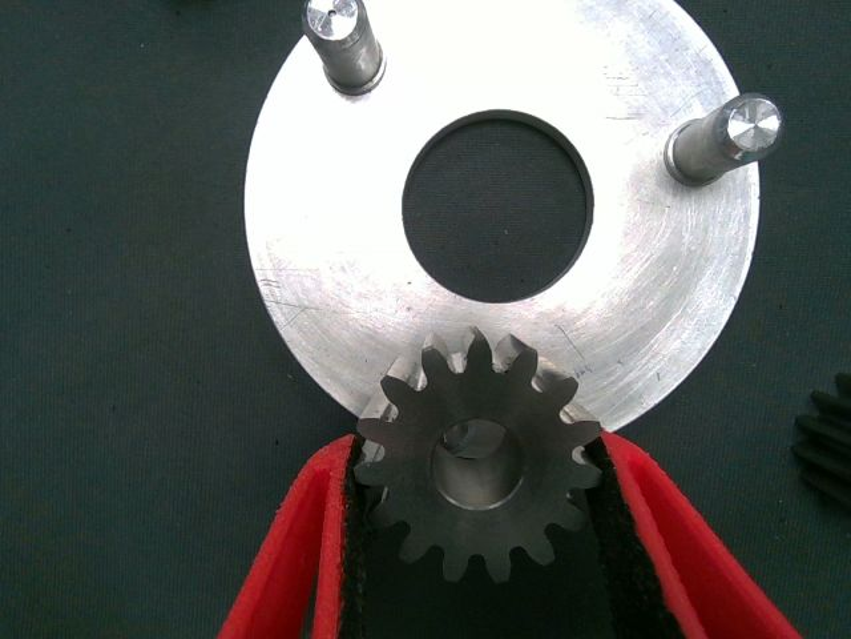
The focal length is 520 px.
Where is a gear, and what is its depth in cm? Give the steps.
Location: (474, 453)
Edge pixels: (405, 559), (546, 363)
Span in the image = √((546 − 405)² + (559 − 363)²) = 241 px
Real span ≈ 4.2 cm
Distance = focal length × real span ÷ span in the image = 520 × 4.2 ÷ 241 = 9.1 cm
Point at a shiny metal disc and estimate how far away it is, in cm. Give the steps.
Location: (613, 72)
Edge pixels: (246, 214), (757, 214)
Span in the image = 757 − 246 = 511 px
Real span ≈ 13.8 cm
Distance = focal length × real span ÷ span in the image = 520 × 13.8 ÷ 511 = 14.0 cm
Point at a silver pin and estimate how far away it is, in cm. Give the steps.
Location: (739, 133)
Edge pixels: (667, 168), (779, 112)
Span in the image = √((779 − 667)² + (168 − 112)²) = 125 px
Real span ≈ 2.8 cm
Distance = focal length × real span ÷ span in the image = 520 × 2.8 ÷ 125 = 11.6 cm
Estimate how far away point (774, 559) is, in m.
0.149
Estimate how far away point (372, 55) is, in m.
0.126
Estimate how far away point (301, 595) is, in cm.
7.5
